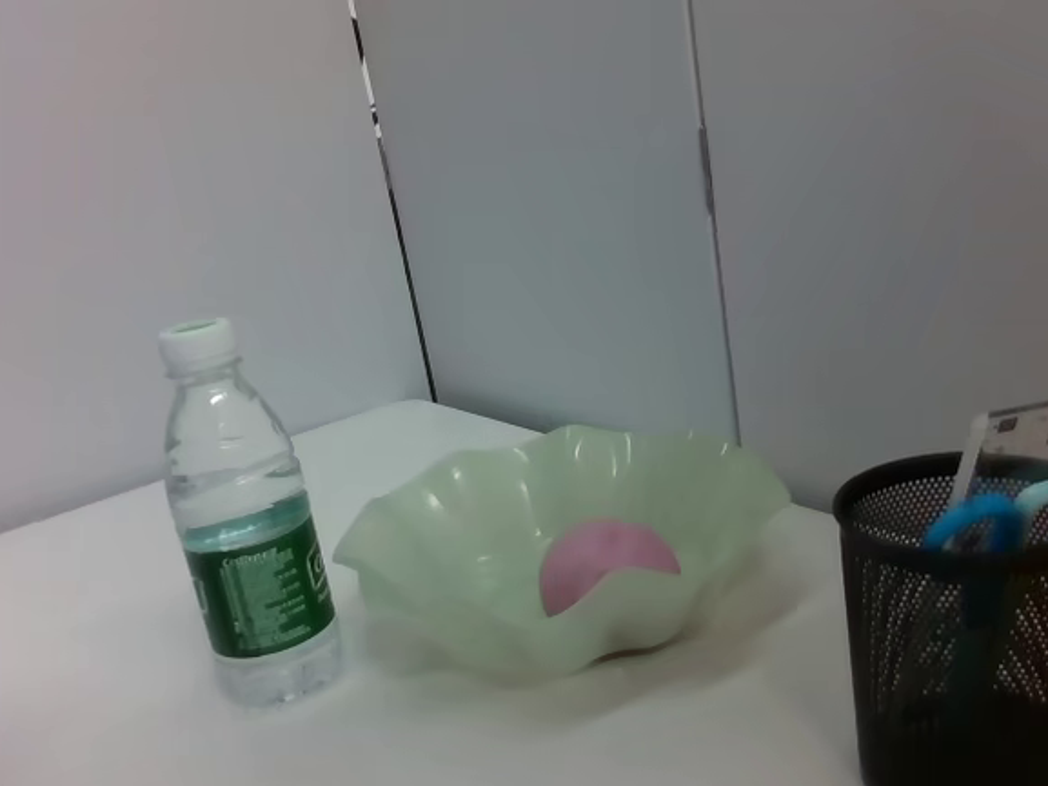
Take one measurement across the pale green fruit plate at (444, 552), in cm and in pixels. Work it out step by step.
Actual size: about 19.8 cm
Opposite edges: (364, 597), (788, 498)
Size in pixels = sqrt((788 - 364)^2 + (597 - 498)^2) = 435 px
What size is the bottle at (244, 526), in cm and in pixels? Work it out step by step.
Actual size: about 17.7 cm
Opposite edges: (194, 323), (288, 700)
Size in pixels = sqrt((288 - 194)^2 + (700 - 323)^2) = 389 px
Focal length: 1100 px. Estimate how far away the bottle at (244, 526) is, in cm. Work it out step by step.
Depth = focal length * actual size / size in pixels = 1100 * 17.7 / 389 = 50.1 cm
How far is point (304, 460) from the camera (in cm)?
86.6
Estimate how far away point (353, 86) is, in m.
0.906
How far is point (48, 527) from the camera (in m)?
0.818
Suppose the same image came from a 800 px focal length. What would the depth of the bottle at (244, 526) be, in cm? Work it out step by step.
Depth = focal length * actual size / size in pixels = 800 * 17.7 / 389 = 36.4 cm
